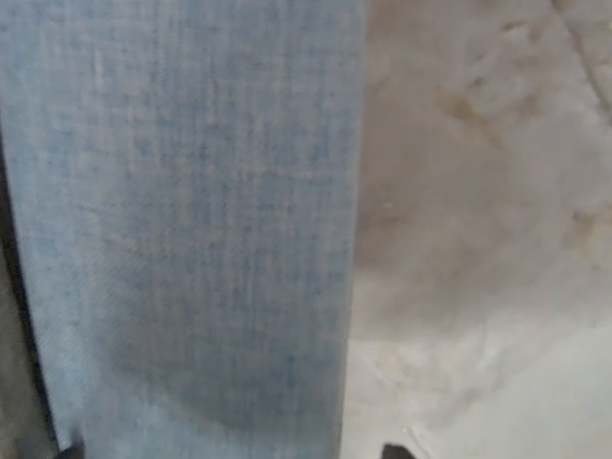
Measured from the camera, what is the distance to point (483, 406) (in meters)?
0.133

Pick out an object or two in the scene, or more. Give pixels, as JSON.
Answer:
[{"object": "light blue fabric glasses case", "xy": [178, 156]}]

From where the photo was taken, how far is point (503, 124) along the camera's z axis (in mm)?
102

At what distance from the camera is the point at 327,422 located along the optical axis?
8.4 cm

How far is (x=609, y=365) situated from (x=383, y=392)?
0.184 feet

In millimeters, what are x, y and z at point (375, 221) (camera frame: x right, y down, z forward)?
(15, -2, 108)

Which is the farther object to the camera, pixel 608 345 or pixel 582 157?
pixel 608 345

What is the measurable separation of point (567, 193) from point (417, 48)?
0.150 feet

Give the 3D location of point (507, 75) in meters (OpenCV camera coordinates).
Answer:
(0.039, -0.029, 0.098)

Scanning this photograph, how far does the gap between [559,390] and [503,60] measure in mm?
82

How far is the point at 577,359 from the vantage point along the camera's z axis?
13.0 cm

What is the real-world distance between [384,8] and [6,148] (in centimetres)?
7.2

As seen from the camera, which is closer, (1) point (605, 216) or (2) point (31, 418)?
(2) point (31, 418)

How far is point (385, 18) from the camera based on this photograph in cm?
9.1

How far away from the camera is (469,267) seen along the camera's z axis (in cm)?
11.5

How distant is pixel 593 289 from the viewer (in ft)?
0.398

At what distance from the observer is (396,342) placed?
0.122m
